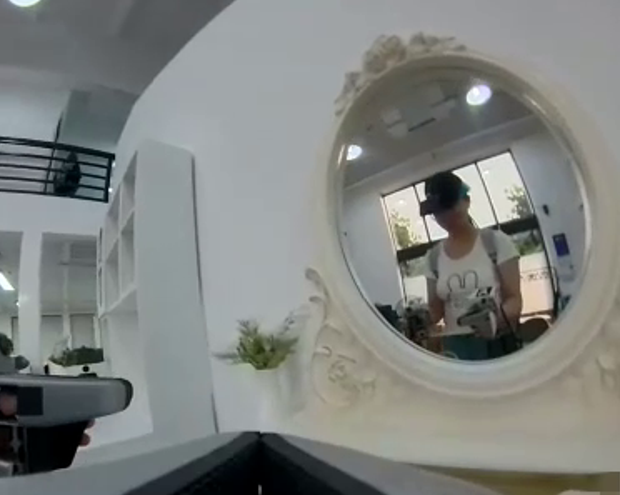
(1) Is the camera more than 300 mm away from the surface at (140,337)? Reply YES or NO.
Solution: YES
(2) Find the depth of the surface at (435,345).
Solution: 40.8 cm
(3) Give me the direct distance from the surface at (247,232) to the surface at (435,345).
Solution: 58.7 cm
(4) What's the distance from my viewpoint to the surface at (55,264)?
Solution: 262.2 cm
